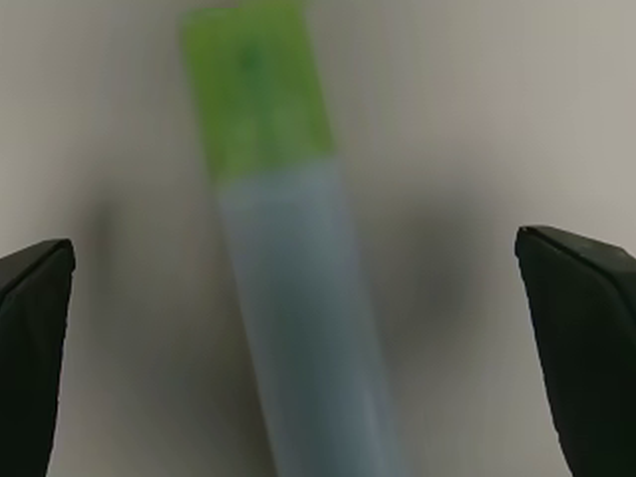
[request] Looking at this photo, what's the depth of the spot at pixel (507, 318)?
[reply] The spot at pixel (507, 318) sits about 15.8 centimeters away.
[request] What is the distance between the camera and the spot at pixel (390, 126)?
[reply] 15.8 centimeters or so.
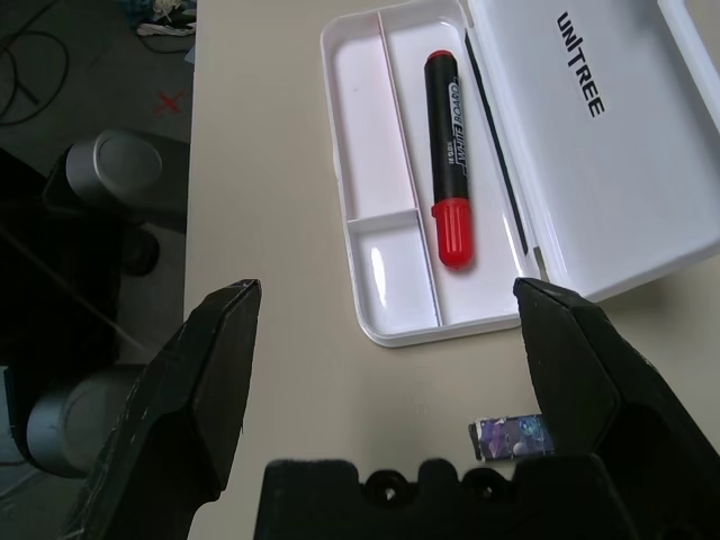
[request] Looking at this photo, what's the depth of the spot at pixel (20, 117)?
[reply] The spot at pixel (20, 117) sits about 130.6 centimeters away.
[request] What is the distance between the camera and the spot at pixel (159, 381)?
[reply] 8.1 centimeters or so.
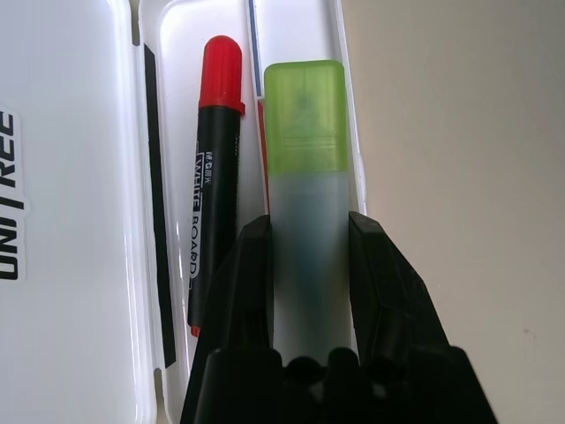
[request] Looking at this photo, what's the depth of the spot at pixel (275, 147)?
[reply] The spot at pixel (275, 147) sits about 10.5 centimeters away.
[request] What is the distance between the camera and the spot at pixel (512, 232)?
[reply] 13.8 centimeters or so.
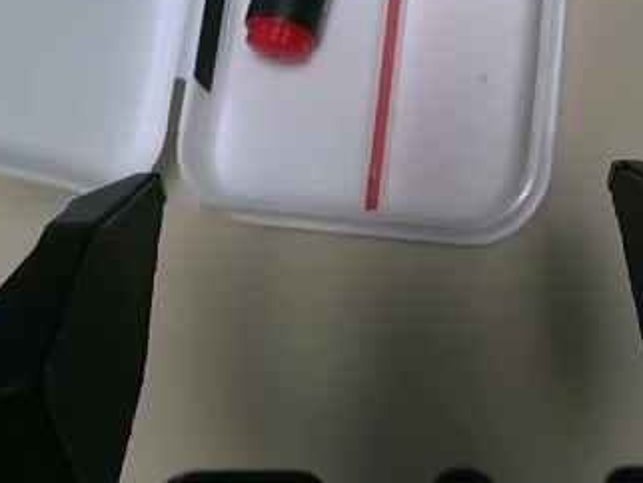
[request] Looking at this photo, what's the depth of the spot at pixel (400, 210)?
[reply] The spot at pixel (400, 210) sits about 17.5 centimeters away.
[request] What is the distance between the camera and the spot at pixel (248, 318)?
[reply] 18.4 centimeters or so.
